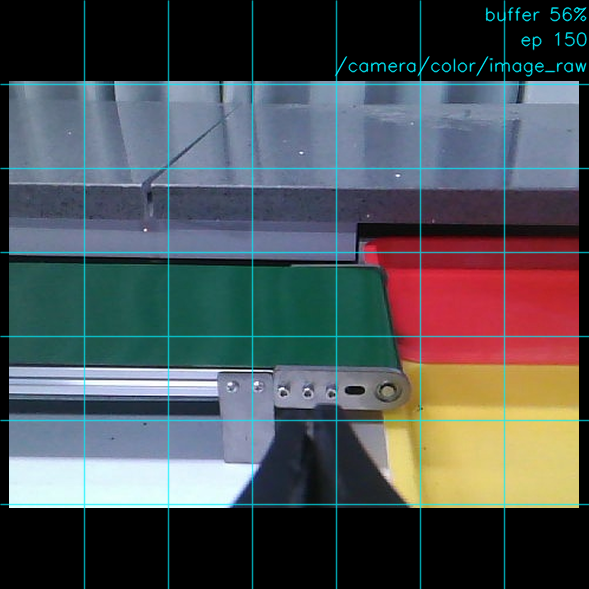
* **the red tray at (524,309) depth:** 54 cm
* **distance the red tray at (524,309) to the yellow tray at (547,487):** 23 cm
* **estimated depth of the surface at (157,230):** 64 cm
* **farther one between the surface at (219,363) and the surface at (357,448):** The surface at (219,363)
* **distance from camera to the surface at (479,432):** 39 cm
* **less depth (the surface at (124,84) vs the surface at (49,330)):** The surface at (49,330)
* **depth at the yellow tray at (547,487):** 34 cm
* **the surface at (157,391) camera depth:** 35 cm
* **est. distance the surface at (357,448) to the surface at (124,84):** 122 cm
